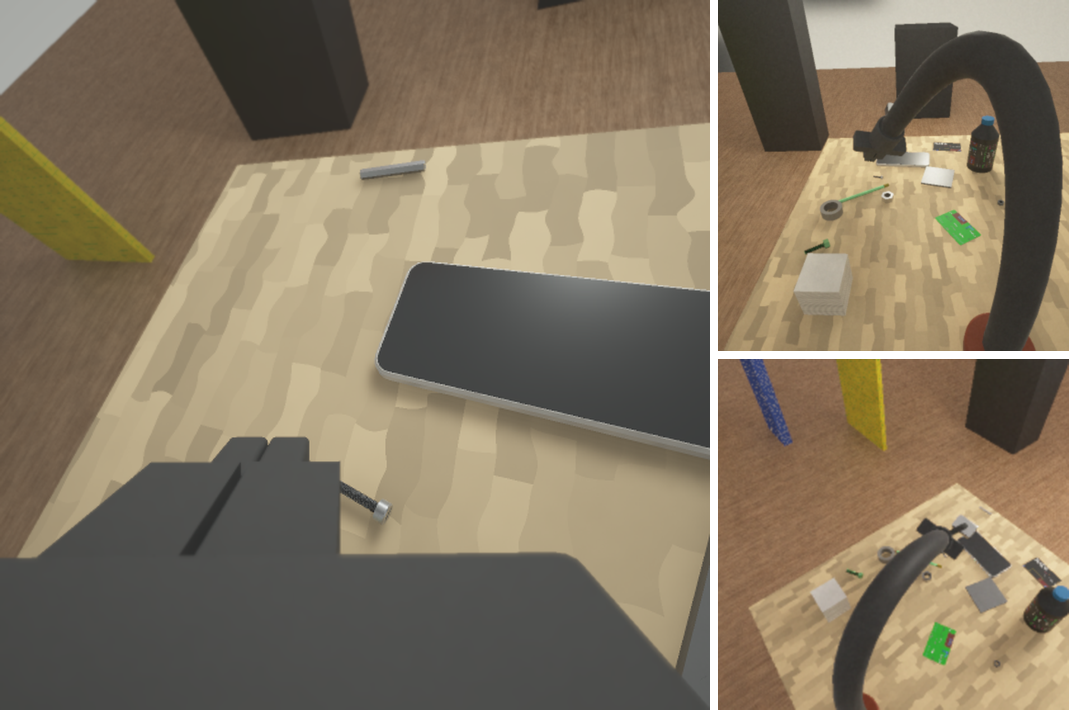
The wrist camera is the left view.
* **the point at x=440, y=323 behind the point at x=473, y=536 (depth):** 3.9 centimetres
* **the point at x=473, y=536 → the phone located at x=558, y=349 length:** 8.9 centimetres
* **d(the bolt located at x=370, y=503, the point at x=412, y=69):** 196.9 centimetres
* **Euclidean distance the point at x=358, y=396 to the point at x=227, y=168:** 181.6 centimetres
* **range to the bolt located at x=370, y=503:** 16.0 centimetres
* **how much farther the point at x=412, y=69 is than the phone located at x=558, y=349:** 144.2 centimetres
